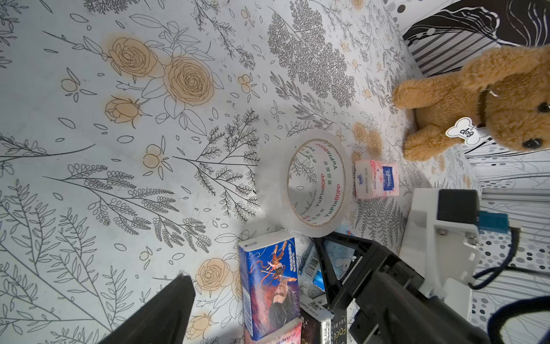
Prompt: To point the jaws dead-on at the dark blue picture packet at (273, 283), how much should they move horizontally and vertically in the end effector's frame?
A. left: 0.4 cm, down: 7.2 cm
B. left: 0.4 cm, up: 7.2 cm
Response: A

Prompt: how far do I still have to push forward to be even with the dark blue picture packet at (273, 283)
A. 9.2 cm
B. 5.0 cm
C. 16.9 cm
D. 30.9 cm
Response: B

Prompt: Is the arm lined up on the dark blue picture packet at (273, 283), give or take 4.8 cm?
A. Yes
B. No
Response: B

